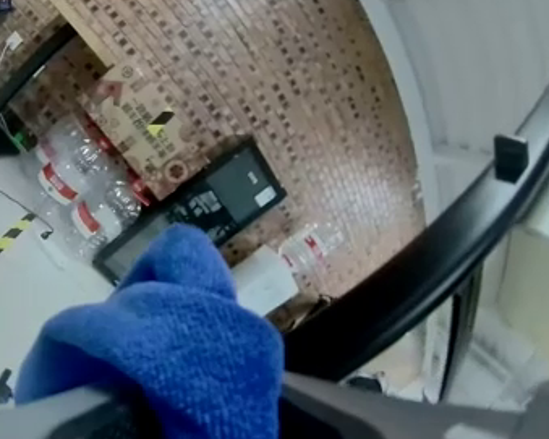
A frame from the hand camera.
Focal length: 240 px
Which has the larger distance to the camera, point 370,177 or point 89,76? point 370,177
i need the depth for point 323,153 185 cm
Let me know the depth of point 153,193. 105 cm
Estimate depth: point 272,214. 184 cm
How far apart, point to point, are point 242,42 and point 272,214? 115 cm
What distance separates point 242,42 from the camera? 138 cm
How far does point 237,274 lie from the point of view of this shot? 162 cm
